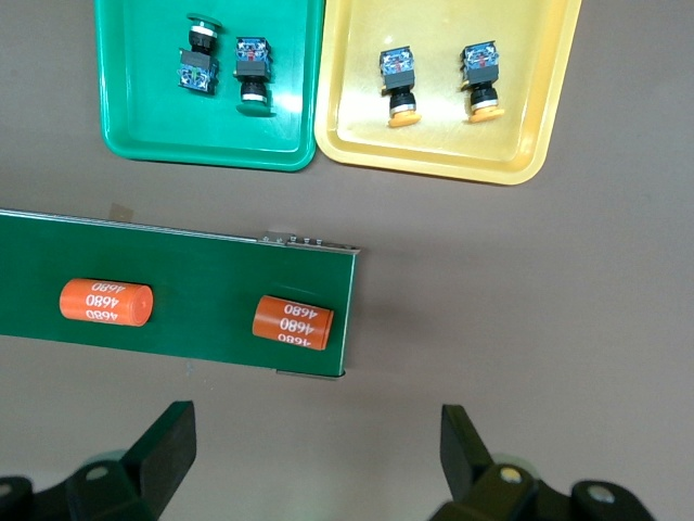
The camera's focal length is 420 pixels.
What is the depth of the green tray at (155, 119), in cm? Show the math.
Actual size ≈ 25.0 cm
Edges: (99, 85), (316, 85)
Size in the image = 316 − 99 = 217 px
Distance from the camera = focal length × actual size / size in the image = 420 × 25.0 / 217 = 48.4 cm
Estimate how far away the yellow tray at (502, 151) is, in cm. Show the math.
Actual size ≈ 26.4 cm
Edges: (321, 70), (558, 94)
Size in the image = √((558 − 321)² + (94 − 70)²) = 238 px
Distance from the camera = focal length × actual size / size in the image = 420 × 26.4 / 238 = 46.6 cm
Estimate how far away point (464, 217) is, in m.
0.520
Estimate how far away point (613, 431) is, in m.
0.579
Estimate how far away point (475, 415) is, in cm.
58.1
